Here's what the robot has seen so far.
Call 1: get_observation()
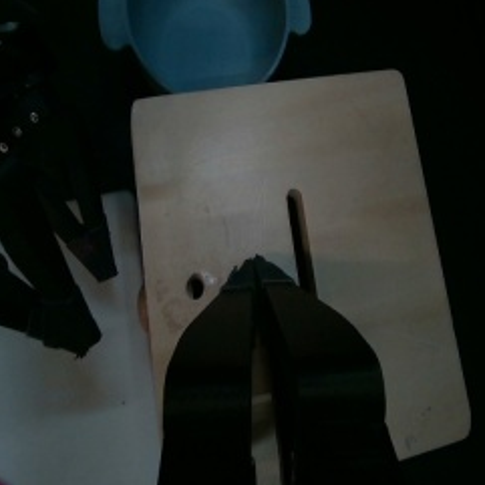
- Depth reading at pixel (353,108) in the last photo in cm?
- 15.5 cm
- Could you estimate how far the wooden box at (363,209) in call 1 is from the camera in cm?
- 14.9 cm
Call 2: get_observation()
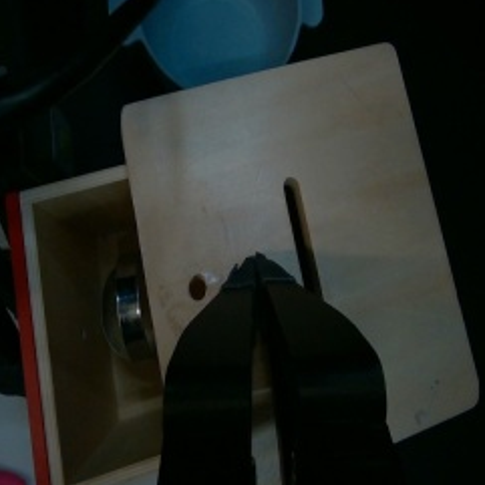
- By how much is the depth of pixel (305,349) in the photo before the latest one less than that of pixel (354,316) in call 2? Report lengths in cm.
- 6.0 cm
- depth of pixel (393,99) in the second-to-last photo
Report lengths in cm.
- 15.9 cm
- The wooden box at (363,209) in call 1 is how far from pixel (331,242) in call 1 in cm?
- 2.0 cm
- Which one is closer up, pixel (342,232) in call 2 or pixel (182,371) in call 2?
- Pixel (182,371) in call 2
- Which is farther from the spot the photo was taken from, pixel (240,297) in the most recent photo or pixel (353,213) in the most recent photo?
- Pixel (353,213) in the most recent photo
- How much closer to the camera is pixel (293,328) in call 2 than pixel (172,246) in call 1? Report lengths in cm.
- 4.5 cm
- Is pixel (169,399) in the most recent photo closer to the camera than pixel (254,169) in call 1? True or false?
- True
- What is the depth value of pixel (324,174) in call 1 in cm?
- 14.8 cm
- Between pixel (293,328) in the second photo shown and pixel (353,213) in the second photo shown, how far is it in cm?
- 7.2 cm
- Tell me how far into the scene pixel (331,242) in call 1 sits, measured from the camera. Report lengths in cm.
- 14.5 cm
